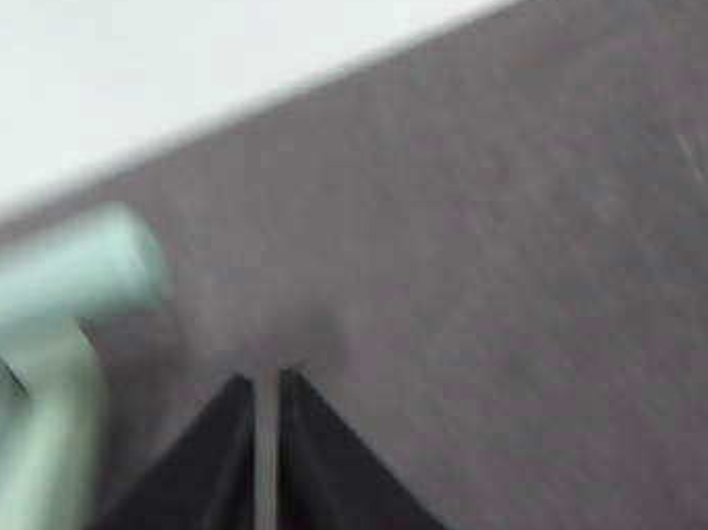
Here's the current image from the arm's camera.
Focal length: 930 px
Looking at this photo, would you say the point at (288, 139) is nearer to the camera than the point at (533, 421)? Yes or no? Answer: No
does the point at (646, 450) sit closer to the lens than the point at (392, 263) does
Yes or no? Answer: Yes
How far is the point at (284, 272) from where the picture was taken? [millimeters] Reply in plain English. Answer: The point at (284, 272) sits about 505 mm away.
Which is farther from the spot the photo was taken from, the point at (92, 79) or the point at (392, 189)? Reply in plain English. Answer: The point at (92, 79) is further.
